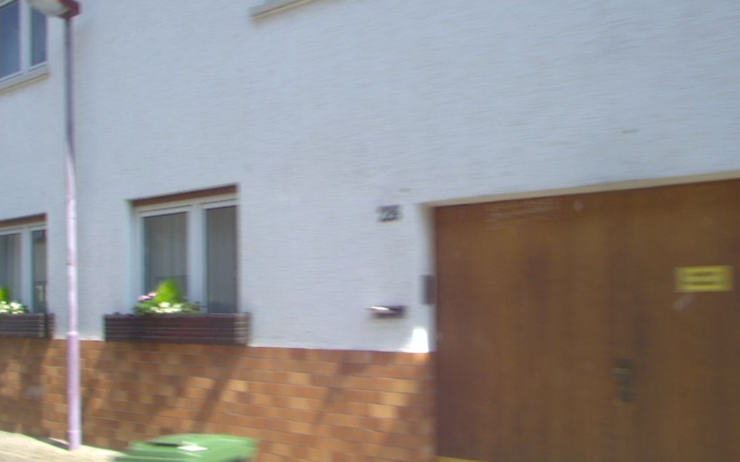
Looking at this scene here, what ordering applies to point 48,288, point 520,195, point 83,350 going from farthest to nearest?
point 48,288 > point 83,350 > point 520,195

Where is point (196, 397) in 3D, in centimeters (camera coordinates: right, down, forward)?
(-162, 149, 557)

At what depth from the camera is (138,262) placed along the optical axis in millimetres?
6372

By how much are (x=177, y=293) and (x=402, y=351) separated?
244cm

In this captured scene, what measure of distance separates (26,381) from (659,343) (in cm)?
672

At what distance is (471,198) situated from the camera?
4.46 m

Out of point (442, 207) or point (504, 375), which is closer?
point (504, 375)

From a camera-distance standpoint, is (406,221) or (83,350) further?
(83,350)

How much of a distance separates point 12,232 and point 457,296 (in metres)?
5.99

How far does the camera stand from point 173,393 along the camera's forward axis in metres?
5.76

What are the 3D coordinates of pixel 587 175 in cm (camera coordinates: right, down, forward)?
(140, -34, 410)

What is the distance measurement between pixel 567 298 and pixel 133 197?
4.37 m

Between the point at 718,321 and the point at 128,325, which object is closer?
the point at 718,321

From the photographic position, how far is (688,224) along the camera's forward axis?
13.1 feet

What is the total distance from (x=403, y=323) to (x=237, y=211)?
2299 mm

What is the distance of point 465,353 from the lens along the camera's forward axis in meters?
4.61

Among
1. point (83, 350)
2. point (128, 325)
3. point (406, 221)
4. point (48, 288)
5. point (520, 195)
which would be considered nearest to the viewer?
point (520, 195)

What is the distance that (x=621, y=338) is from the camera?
411 centimetres

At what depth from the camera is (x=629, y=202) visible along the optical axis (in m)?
4.20

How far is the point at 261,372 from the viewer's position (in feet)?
17.2

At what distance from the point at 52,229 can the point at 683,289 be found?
6360 millimetres

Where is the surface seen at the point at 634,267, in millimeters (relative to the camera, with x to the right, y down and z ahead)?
(1749, 239, 4146)

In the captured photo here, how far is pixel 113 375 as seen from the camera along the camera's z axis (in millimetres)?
6207
